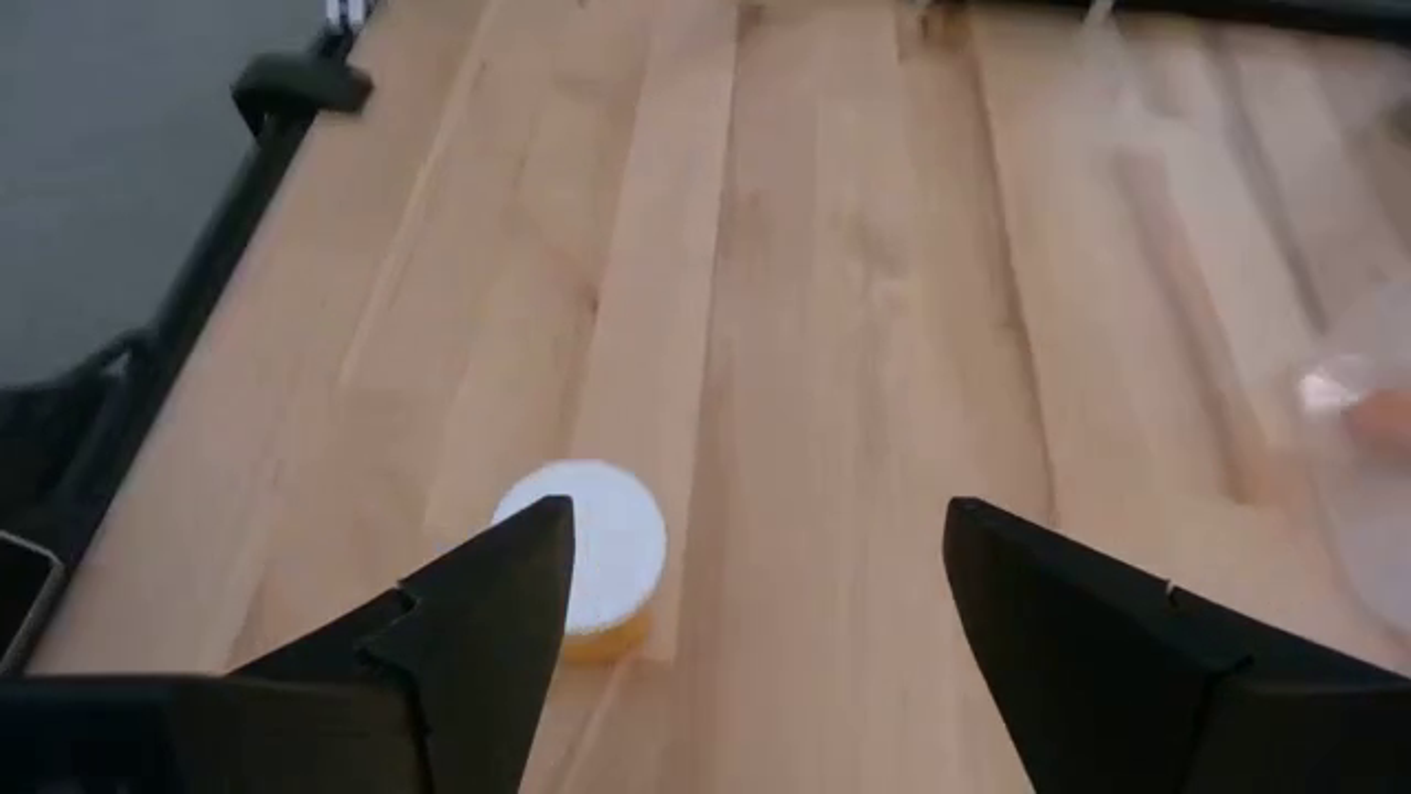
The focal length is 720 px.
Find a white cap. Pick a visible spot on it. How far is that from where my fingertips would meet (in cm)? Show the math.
Where the fingertips would meet: at (774, 525), depth ≈ 10.9 cm
White cap: at (620, 526), depth ≈ 18.4 cm
Ahead = object depth - fingertip depth = 18.4 - 10.9 = 7.5 cm
Right of the fingertips ≈ -3.2 cm
Down from the fingertips ≈ 1.3 cm
Total distance = √(ahead² + right² + down²) = √(7.5² + (-3.2)² + 1.3²) = 8.3 cm
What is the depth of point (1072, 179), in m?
0.362
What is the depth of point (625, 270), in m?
0.310
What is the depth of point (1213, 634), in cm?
6.6
